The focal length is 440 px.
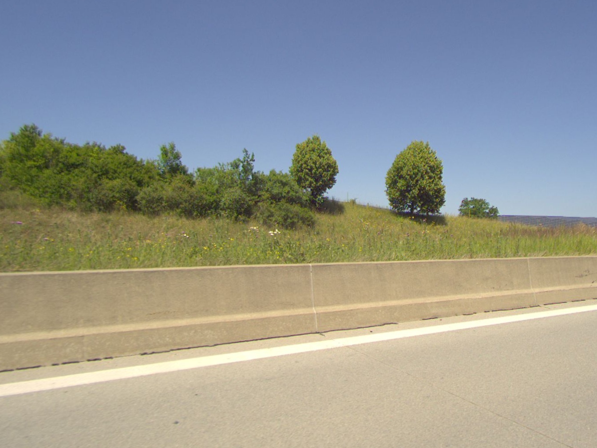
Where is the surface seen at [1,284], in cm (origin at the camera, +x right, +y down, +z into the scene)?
(-300, 59, 458)

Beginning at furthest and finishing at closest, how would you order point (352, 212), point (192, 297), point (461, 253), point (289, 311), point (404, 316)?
1. point (352, 212)
2. point (461, 253)
3. point (404, 316)
4. point (289, 311)
5. point (192, 297)

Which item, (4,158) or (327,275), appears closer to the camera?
(327,275)

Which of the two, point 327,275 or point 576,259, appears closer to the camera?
point 327,275

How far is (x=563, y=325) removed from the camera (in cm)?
640

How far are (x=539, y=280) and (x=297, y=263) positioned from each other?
5555 mm

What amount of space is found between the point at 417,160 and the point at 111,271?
41067 millimetres

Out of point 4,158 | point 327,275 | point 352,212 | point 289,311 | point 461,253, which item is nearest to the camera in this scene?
point 289,311

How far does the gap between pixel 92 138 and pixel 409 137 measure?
29.9 meters

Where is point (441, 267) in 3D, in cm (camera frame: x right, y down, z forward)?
(250, 72, 749)

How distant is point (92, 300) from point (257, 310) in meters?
1.95

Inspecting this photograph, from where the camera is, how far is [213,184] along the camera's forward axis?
34.7 m

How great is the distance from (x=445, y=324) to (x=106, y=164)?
31221 millimetres

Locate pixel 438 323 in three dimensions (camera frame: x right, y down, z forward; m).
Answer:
(2.11, 1.44, 6.47)

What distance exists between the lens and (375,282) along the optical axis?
6774 mm

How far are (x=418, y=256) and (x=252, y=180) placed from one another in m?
30.6

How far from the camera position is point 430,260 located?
741 centimetres

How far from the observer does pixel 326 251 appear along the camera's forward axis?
27.4 feet

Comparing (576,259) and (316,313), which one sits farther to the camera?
(576,259)

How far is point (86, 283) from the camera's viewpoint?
4.95m

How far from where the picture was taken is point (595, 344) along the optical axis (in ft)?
17.6

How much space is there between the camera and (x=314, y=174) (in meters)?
40.7

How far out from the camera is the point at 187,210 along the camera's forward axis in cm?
3330
